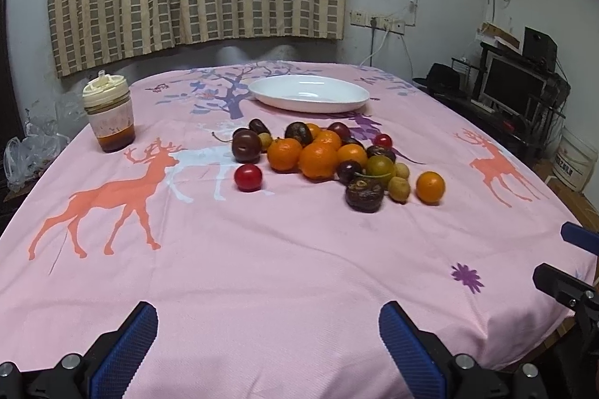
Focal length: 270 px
Looking through the camera, the white oval plate at pixel <301, 93> is about 56.8 centimeters away.
The 3D distance between the orange at pixel <429, 184> and the white oval plate at pixel <301, 93> comes to 41.6 centimeters.
A gripper closing on the red cherry tomato at pixel <248, 177> needs an opening of about 3.0 centimeters.
The depth of the orange at pixel <429, 184> is 26.4 centimeters.
A straight line from the red cherry tomato at pixel <248, 177> to the jar at pixel <106, 95> would be 27.5 centimeters long.
Relative to the camera, the jar at pixel <106, 95> sits at a depth of 32.6 centimeters.
